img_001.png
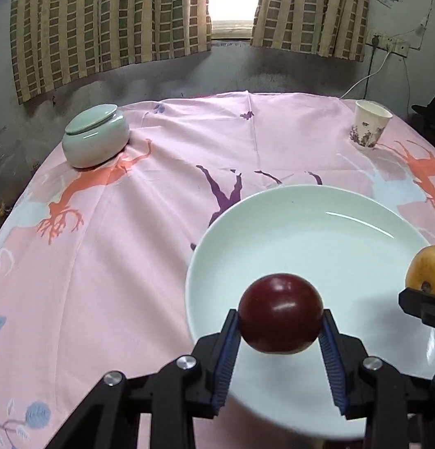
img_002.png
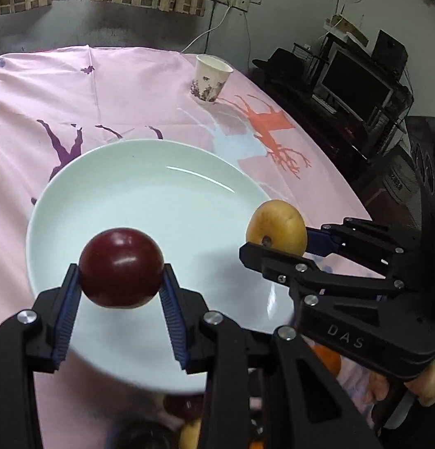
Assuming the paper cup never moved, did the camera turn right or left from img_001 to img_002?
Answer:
right
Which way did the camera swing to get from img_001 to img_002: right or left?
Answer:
right
